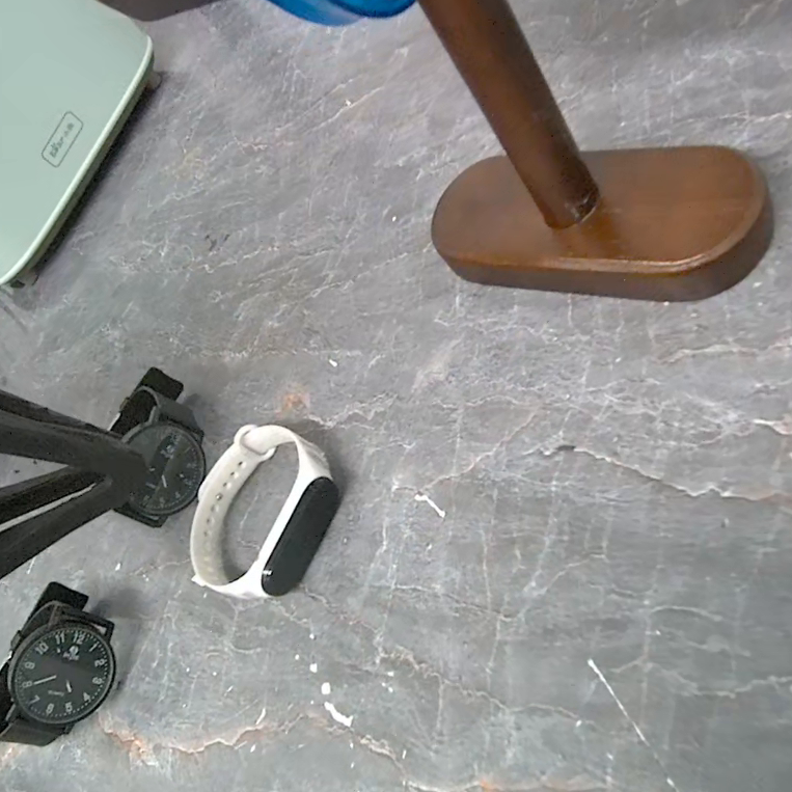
Q: If an object sitting exactly at the photo's centre swapped places with the black watch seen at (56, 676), which way would the black watch move, right or left?
A: right
Q: Which side of the black watch do I nudge, left or right, so it ends up closer to the middle of the image?
A: left
